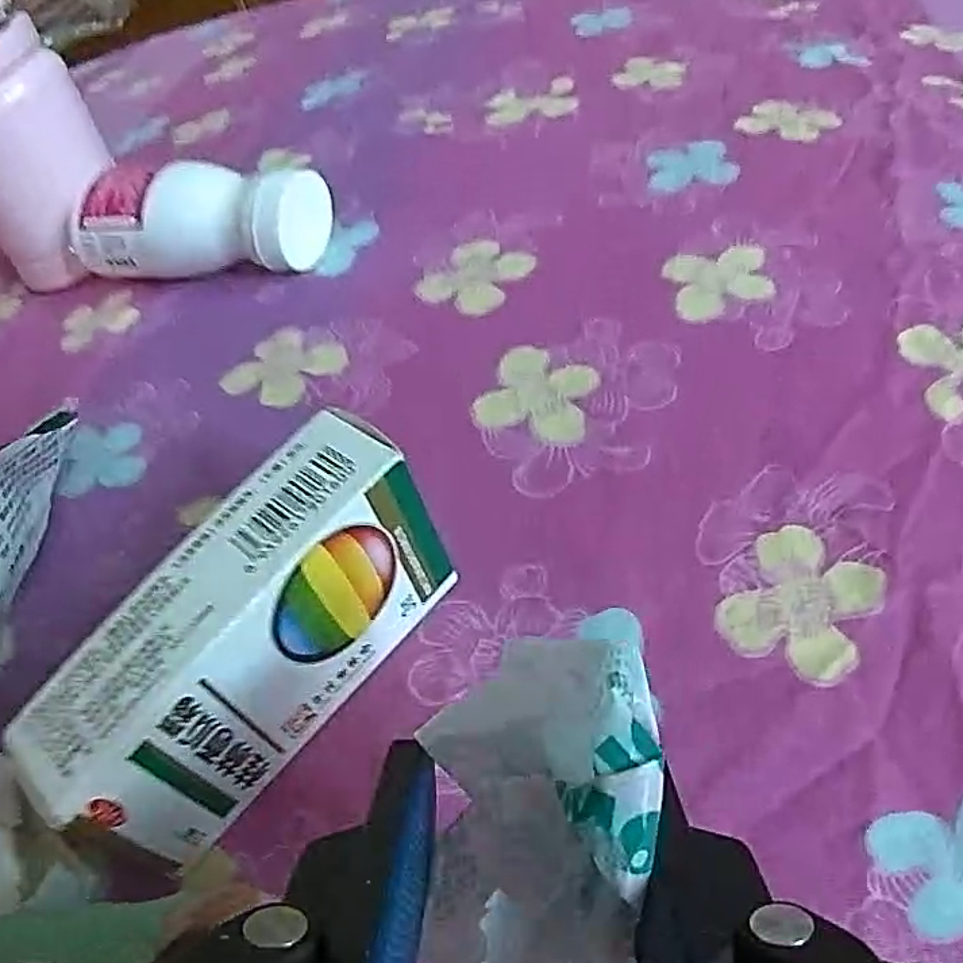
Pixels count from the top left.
Query: How far should the jaws open to grab the rainbow logo, in cm?
Result: about 3.3 cm
Query: From the camera, how far is the rainbow logo, in cm?
Result: about 17.2 cm
